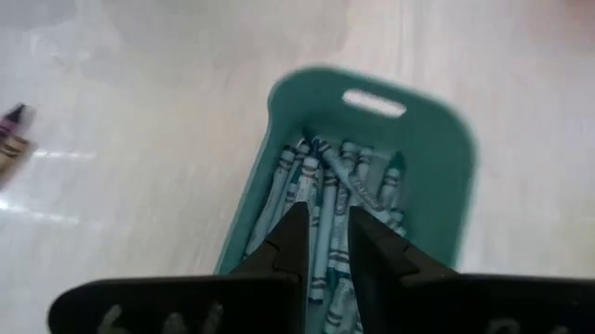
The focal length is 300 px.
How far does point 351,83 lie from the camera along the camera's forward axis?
163 mm

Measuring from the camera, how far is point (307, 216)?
9.2cm

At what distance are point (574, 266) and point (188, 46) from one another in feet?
1.000

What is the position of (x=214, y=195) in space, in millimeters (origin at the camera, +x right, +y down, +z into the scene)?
(-57, 17, 197)

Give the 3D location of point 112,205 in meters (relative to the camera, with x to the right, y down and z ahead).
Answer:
(-0.123, 0.024, 0.194)

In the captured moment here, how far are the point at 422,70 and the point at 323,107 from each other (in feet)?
0.308

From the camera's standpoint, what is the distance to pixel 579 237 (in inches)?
7.65

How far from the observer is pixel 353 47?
226 millimetres

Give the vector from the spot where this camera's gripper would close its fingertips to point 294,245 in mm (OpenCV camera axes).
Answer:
(-12, 0, -38)

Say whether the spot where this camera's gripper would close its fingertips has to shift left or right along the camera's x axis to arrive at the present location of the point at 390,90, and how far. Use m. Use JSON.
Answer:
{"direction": "right", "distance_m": 0.037}

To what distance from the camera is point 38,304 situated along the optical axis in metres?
0.178

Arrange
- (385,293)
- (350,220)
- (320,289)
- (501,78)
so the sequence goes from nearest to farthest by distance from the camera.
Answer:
(385,293) < (350,220) < (320,289) < (501,78)

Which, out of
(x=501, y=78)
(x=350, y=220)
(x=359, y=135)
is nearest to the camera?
(x=350, y=220)

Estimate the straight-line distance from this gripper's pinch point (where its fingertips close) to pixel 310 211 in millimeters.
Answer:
71

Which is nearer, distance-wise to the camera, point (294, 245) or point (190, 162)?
point (294, 245)

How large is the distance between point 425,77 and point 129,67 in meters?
0.220

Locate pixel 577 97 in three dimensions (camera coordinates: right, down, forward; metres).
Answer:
(0.206, -0.053, 0.219)

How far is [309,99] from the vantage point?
17.6cm

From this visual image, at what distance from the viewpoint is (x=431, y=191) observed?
0.163 metres

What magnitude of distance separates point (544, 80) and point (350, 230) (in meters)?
0.232

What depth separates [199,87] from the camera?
8.49 inches

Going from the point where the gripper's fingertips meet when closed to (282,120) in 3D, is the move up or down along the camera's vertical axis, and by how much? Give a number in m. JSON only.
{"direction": "up", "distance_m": 0.047}

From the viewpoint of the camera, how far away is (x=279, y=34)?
0.227 metres

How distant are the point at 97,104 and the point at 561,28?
35.9cm

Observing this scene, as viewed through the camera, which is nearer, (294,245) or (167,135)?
(294,245)

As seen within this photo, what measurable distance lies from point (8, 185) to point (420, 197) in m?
0.264

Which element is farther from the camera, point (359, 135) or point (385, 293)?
point (359, 135)
